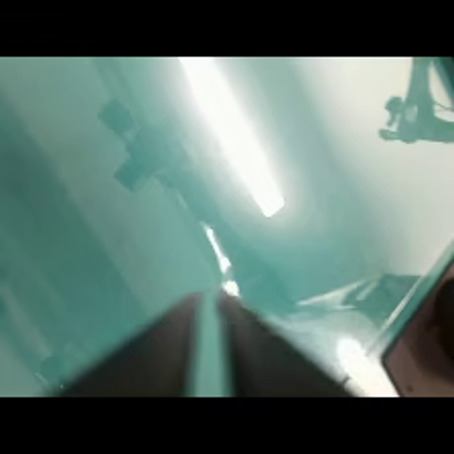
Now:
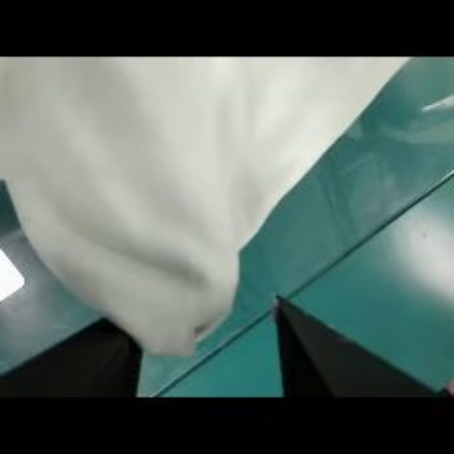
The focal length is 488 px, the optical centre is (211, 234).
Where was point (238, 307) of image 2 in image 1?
out of view
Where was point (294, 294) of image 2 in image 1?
out of view
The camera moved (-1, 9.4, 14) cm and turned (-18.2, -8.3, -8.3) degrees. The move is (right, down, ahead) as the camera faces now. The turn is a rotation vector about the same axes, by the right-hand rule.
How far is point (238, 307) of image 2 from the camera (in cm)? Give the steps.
In image 1: out of view, so can't triangulate
Depth by eye ≈ 32.0 cm
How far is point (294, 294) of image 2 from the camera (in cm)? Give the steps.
In image 1: out of view, so can't triangulate
Depth by eye ≈ 33.9 cm
